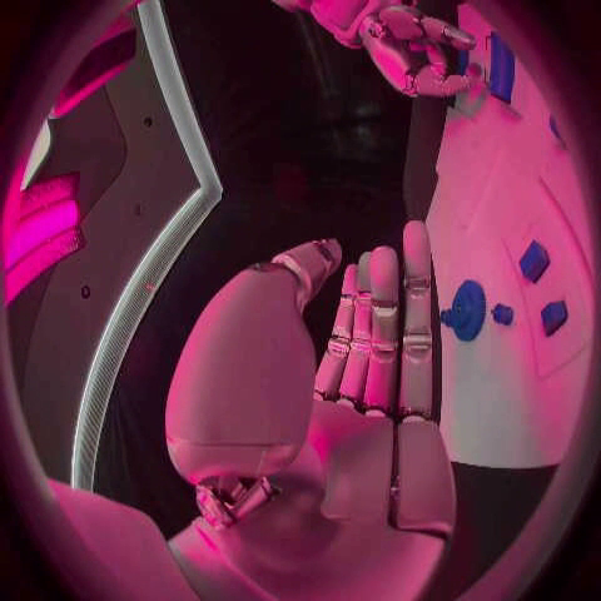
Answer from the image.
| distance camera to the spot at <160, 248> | 103.8 cm |
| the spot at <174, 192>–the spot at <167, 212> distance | 14.0 cm |
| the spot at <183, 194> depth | 102.1 cm |
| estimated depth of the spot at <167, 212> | 99.5 cm |
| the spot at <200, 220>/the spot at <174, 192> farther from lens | The spot at <200, 220> |
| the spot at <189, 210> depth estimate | 109.4 cm |
